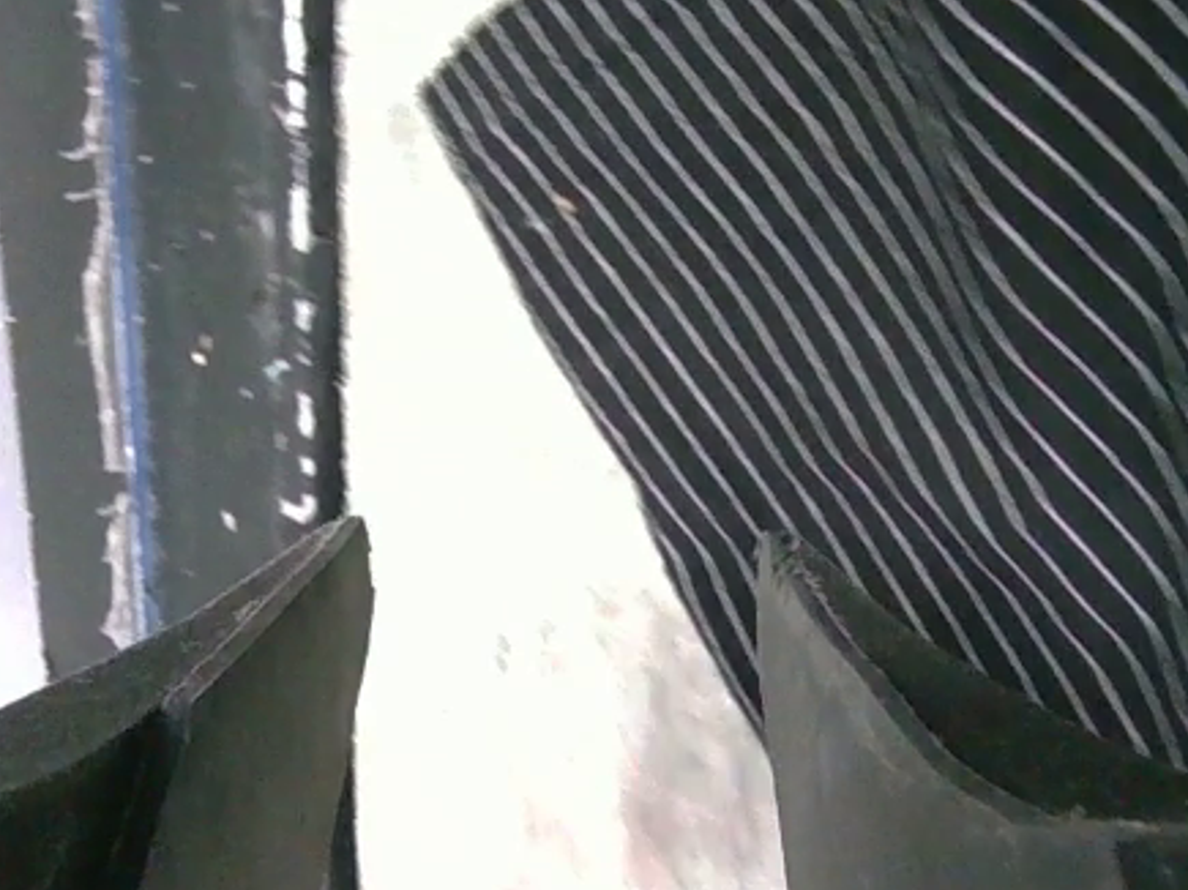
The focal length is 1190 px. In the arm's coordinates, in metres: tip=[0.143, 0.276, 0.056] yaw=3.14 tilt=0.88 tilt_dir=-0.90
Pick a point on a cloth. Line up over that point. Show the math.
Cloth: at (1091, 137)
Where the gripper would land: (739, 464)
Offset right in the picture ~ 0.049 m
Offset up in the picture ~ 0.050 m
Picture right, in the arm's axes = (cos(yaw), sin(yaw)) = (cos(3.14), sin(3.14)) = (-1.000, 0.002)
Picture up, in the arm's axes = (-sin(yaw), cos(yaw)) = (-0.002, -1.000)
Move = offset right * picture right + offset up * picture up = 0.049 * (-1.000, 0.002) + 0.050 * (-0.002, -1.000) = (-0.049, -0.050) m
New position = tip + move = (0.143, 0.276) + (-0.049, -0.050) = (0.094, 0.226) m
Length of the move = sqrt((-0.049)**2 + (-0.050)**2) = 0.070 m
Already lined up (within 0.02 m)? 0.070 >= 0.02, so no
